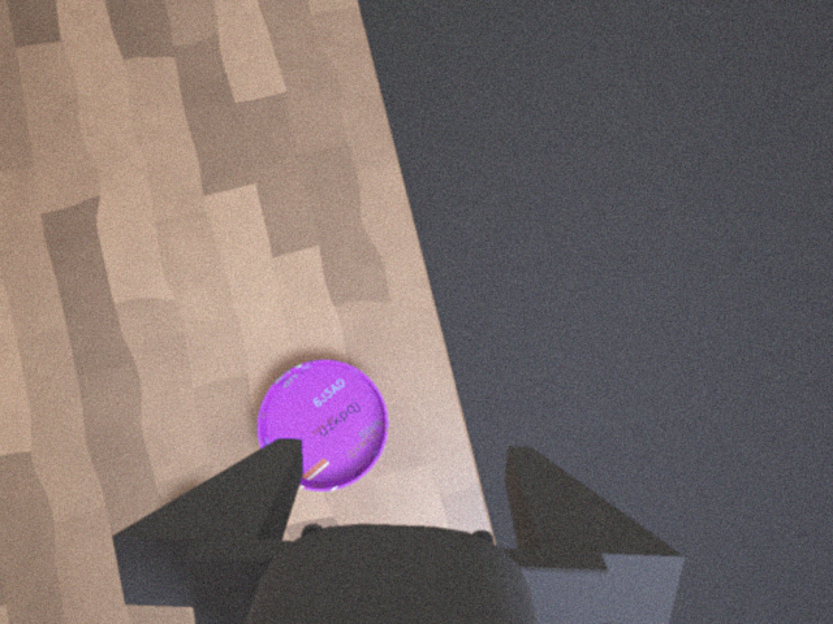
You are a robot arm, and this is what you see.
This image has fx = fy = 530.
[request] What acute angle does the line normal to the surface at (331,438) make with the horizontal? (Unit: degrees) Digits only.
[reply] 90
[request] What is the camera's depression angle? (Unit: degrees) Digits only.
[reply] 83
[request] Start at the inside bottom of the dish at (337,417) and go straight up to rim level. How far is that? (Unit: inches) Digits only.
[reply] 0.6
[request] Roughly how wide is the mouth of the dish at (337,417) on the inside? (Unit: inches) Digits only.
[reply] 4.0
